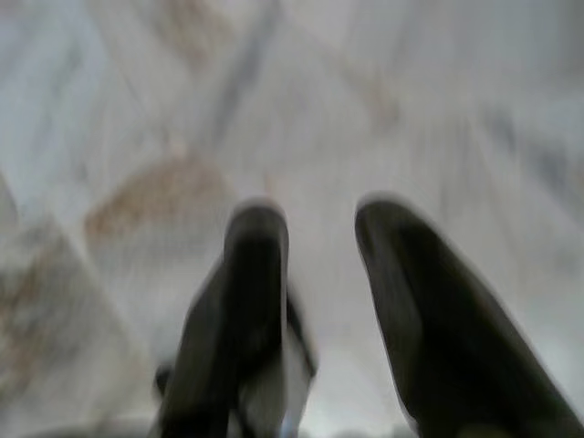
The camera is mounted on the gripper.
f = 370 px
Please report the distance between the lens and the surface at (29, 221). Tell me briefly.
The surface at (29, 221) sits about 29.0 in away.
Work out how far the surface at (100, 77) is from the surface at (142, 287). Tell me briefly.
I get 18.5 in.
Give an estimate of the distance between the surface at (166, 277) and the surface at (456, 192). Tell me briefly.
My estimate is 21.5 in.
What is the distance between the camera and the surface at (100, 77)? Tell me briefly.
Approximately 31.3 in.
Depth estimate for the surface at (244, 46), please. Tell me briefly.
Estimated at 28.5 in.
